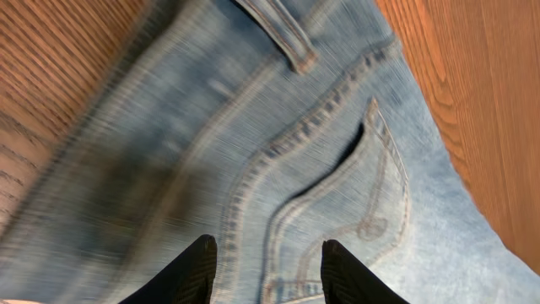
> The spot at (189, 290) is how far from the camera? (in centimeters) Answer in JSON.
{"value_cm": 6.7}
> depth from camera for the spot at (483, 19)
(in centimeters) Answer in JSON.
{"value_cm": 30.3}
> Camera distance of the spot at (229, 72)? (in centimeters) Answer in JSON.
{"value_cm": 15.5}
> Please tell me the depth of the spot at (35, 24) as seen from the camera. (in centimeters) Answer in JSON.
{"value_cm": 11.2}
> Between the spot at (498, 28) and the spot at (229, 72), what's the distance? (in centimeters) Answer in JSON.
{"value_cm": 35.8}
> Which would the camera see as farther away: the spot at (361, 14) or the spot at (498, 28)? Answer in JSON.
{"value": "spot at (498, 28)"}
